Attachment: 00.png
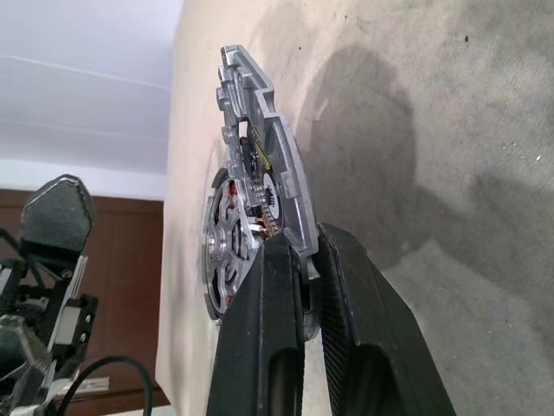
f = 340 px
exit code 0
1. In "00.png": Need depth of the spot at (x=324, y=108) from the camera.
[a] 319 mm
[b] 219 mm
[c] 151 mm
c
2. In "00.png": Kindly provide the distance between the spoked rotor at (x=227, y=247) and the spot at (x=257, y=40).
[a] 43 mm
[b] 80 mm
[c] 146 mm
c
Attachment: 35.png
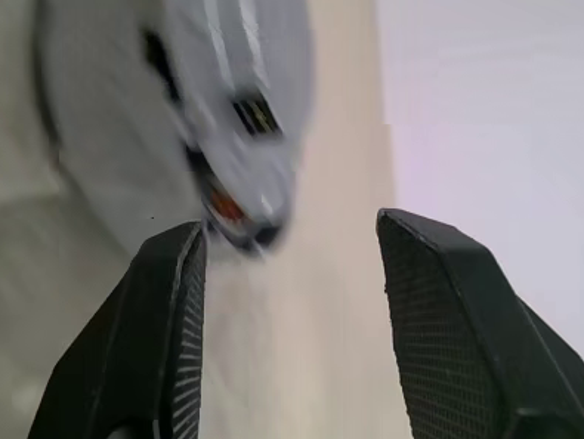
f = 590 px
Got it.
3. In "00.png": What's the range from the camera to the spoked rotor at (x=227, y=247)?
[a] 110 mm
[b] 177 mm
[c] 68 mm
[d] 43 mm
b
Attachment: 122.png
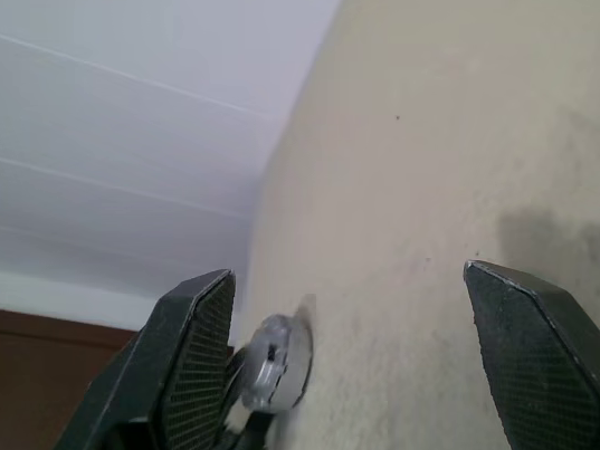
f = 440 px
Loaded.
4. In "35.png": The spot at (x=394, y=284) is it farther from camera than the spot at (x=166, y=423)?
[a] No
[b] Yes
b
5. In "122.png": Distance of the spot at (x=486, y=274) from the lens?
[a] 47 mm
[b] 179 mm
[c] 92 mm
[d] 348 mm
c
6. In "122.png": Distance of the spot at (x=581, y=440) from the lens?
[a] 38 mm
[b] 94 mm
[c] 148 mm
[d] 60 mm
d
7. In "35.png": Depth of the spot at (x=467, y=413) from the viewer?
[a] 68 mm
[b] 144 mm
a
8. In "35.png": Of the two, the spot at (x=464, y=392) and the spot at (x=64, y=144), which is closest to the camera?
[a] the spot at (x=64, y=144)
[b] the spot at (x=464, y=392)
b
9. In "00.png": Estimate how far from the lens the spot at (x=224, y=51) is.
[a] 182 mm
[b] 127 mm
b
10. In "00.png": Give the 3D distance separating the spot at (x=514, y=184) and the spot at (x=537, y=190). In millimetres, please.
5 mm.
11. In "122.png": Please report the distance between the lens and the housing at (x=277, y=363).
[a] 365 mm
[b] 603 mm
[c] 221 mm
a
